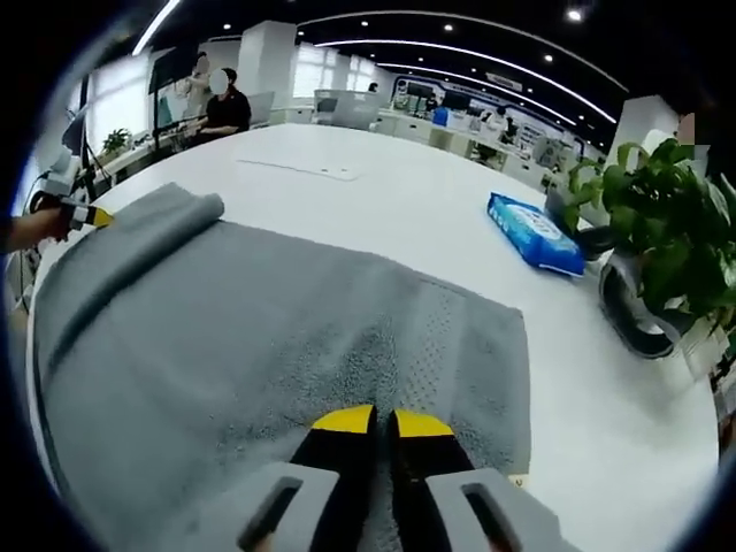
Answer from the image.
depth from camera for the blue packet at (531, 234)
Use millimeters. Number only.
259

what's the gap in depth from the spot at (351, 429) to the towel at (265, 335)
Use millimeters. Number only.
47

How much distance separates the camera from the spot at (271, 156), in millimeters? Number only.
429

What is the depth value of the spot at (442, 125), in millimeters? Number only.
2393

